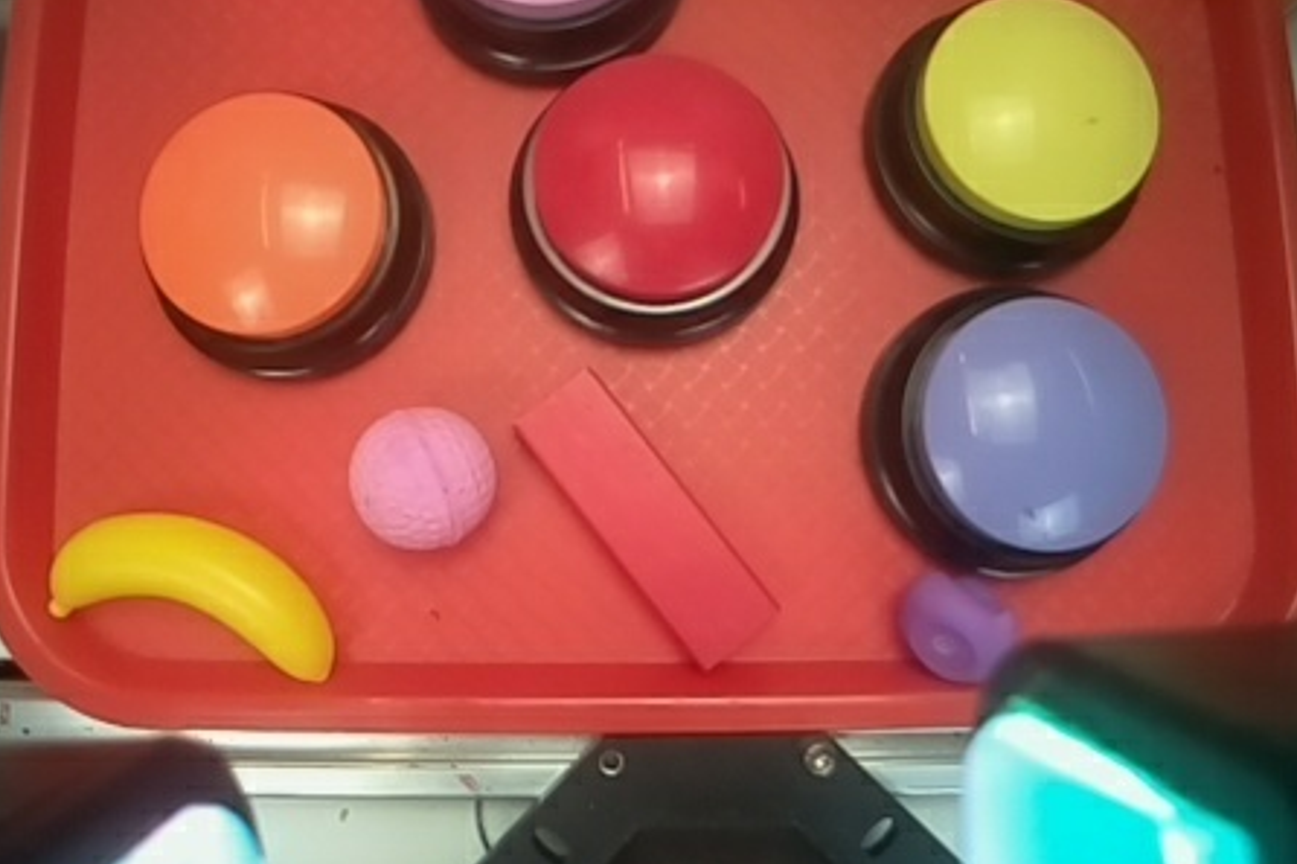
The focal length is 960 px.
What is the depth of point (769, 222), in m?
0.265
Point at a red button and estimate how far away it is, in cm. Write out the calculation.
Location: (655, 176)
Edge pixels: (519, 192), (792, 192)
Span in pixels = 792 - 519 = 273 px
Physical span ~ 7.6 cm
Distance from the camera = focal length * physical span / span in pixels = 960 * 7.6 / 273 = 26.7 cm
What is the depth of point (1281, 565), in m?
0.285
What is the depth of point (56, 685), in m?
0.273
